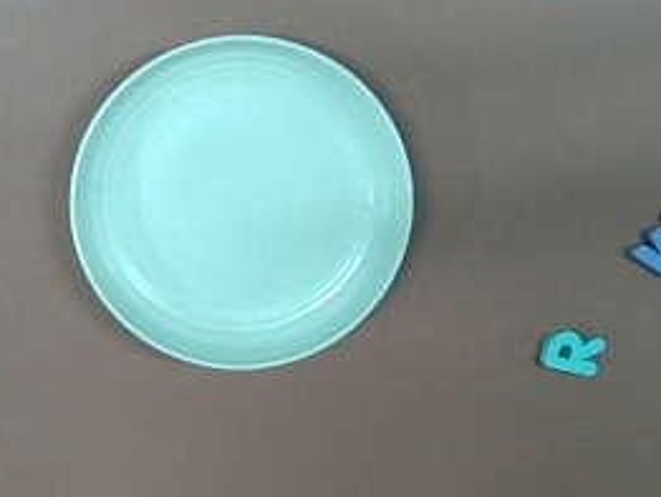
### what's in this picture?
a round mint green plate on a plain brownish-grey surface, with a teal letter r and a partly visible blue piece off to the right.

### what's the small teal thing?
a letter r

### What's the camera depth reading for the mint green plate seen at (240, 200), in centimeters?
58.6 centimetres.

